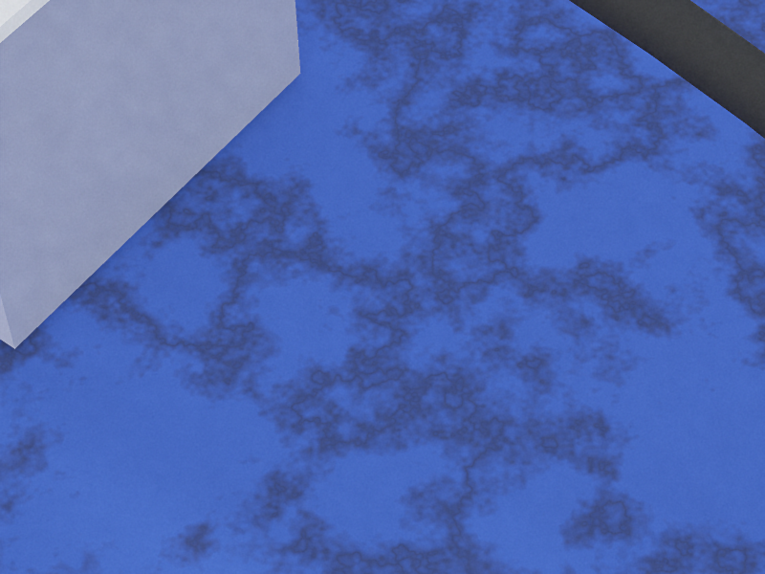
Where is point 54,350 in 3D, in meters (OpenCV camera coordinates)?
(-0.087, 0.017, 0.574)

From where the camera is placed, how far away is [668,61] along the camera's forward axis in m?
0.410

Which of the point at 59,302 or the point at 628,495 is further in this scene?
the point at 59,302

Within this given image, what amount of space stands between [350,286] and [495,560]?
0.092 metres

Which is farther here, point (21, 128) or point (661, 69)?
point (661, 69)

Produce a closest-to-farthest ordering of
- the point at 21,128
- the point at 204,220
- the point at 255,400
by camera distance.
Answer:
the point at 21,128, the point at 255,400, the point at 204,220

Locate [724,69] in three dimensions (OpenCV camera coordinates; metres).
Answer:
(0.064, -0.041, 0.405)

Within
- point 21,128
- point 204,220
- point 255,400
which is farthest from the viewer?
point 204,220

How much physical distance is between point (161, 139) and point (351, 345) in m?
0.076

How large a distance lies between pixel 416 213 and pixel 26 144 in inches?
4.72

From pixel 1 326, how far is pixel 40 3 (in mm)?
100

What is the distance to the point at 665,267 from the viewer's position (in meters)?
0.587

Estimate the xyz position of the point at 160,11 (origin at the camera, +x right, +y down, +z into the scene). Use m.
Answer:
(-0.056, -0.070, 0.551)

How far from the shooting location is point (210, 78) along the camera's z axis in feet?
1.931

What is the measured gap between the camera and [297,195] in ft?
1.984

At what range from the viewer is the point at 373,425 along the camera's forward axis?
1.831ft

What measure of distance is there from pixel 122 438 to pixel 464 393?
0.292ft

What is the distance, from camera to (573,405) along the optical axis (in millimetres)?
561

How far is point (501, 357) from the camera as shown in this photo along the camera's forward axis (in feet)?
1.870

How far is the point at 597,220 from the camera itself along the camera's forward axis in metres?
0.597

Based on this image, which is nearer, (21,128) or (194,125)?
(21,128)

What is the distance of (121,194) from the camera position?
579 millimetres

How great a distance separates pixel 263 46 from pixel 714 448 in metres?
0.168
